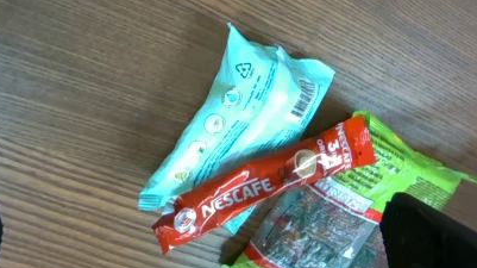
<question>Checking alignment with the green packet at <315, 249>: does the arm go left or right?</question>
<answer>right</answer>
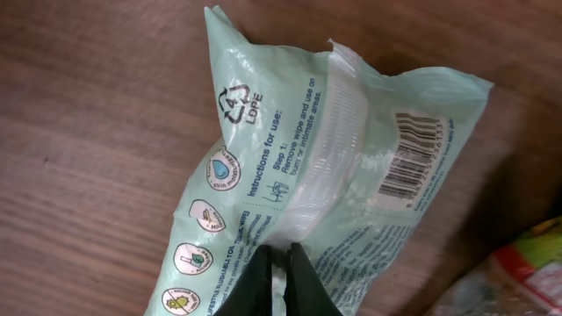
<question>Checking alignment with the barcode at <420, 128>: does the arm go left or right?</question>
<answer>right</answer>
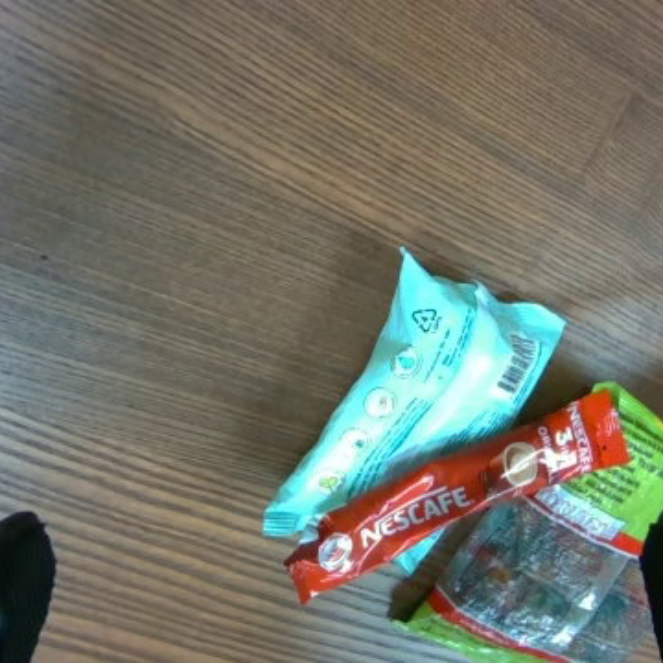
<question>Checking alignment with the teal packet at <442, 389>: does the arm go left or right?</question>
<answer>right</answer>
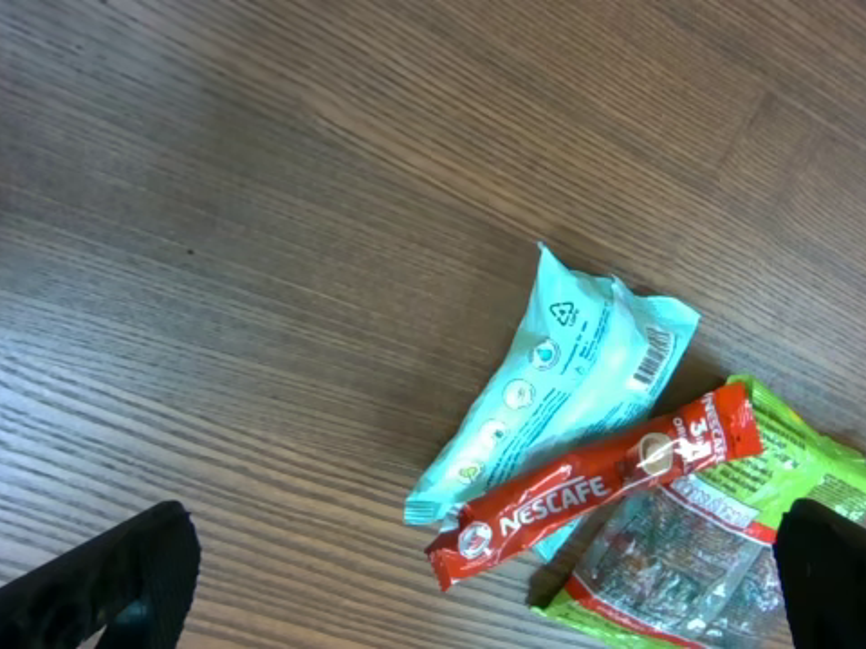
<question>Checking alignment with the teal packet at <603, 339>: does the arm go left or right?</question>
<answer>right</answer>
